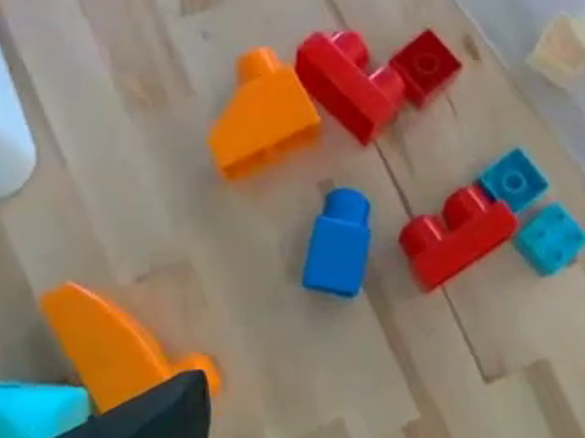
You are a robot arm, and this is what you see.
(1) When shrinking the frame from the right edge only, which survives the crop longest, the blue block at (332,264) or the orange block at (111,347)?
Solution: the orange block
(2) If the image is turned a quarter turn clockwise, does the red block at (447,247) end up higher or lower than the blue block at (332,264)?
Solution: lower
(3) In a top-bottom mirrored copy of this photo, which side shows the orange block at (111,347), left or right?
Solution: left
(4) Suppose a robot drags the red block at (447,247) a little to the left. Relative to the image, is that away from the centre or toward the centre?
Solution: toward the centre
